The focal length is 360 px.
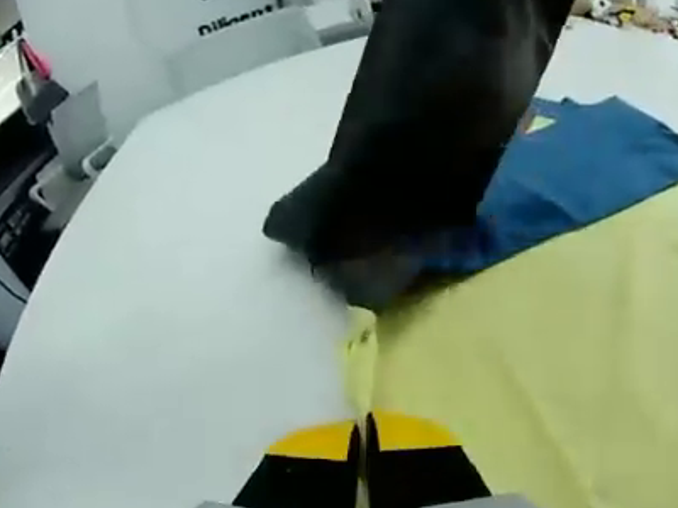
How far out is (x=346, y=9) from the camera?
168.4 cm

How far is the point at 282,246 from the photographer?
224 mm

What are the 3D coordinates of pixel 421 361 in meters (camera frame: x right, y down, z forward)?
(0.033, 0.043, 0.138)

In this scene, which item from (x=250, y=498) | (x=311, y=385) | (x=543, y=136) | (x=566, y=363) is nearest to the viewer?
(x=250, y=498)

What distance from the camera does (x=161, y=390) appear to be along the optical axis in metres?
0.161

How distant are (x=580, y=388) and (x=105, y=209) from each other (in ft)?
1.581

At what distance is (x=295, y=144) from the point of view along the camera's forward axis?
0.342m

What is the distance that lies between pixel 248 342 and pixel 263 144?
25.5cm

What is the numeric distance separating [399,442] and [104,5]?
2619 millimetres

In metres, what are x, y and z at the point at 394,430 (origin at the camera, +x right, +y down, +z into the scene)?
(0.015, 0.050, 0.091)

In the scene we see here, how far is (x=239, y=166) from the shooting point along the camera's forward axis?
0.339 metres

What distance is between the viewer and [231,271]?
0.718 feet

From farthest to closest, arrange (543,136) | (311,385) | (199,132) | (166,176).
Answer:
(199,132) → (166,176) → (543,136) → (311,385)

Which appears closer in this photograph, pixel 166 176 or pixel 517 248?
pixel 517 248

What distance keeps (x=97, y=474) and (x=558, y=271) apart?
0.255 meters

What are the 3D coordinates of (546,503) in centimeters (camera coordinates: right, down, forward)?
(6.8, 8.3, 8.2)

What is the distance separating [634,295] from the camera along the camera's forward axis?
0.126 m

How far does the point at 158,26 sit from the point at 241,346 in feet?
8.266

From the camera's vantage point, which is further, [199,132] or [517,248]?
[199,132]

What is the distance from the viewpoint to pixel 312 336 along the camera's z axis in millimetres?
167

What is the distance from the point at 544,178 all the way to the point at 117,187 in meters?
0.498

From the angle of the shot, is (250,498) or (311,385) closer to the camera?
(250,498)

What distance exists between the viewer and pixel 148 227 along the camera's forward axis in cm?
29.9
